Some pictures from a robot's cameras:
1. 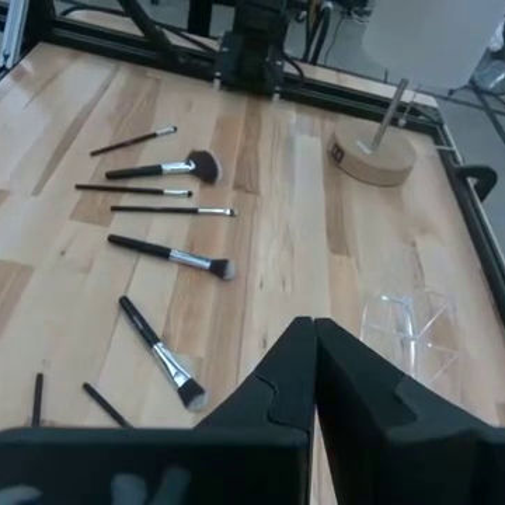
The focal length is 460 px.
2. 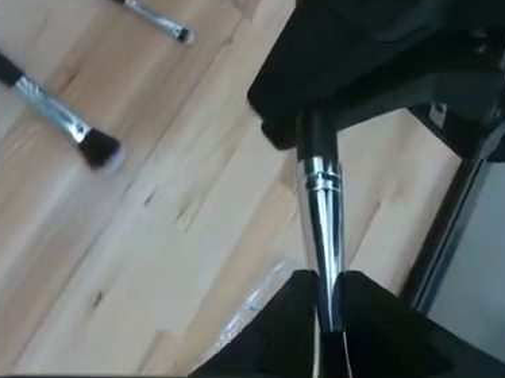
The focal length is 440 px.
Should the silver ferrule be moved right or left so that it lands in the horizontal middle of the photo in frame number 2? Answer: Right.
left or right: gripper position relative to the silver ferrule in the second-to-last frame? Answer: Right.
